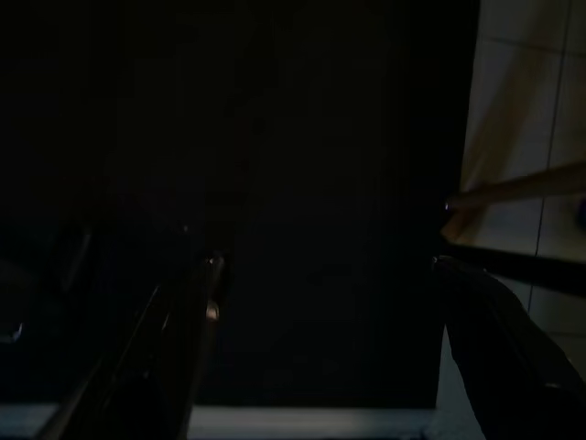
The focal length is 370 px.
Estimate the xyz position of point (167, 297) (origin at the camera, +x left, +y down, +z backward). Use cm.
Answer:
(2.7, 1.7, -7.8)

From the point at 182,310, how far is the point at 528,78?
36.03 inches

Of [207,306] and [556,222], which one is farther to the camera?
[556,222]

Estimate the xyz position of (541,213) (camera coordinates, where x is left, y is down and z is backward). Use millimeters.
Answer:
(-512, -6, -758)

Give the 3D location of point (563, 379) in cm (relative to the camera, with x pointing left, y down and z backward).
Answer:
(-4.6, 2.8, -6.2)

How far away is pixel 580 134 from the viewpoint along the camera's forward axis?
781 mm

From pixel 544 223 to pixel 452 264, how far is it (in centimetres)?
79.2

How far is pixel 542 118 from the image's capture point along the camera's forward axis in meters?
0.769

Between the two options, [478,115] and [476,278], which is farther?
[478,115]

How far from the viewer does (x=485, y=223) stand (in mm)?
748

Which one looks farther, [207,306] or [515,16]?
[515,16]

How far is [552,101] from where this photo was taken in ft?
2.544

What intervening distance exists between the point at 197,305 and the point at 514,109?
2.820 feet

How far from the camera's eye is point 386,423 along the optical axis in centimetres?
73.3

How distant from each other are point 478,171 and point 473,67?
219 millimetres

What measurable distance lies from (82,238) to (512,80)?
879mm

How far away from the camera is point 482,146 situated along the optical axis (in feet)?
2.425

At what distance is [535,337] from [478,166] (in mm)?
747

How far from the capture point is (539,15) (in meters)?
0.778

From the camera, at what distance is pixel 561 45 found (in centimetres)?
78.3

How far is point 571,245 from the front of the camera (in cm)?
75.1
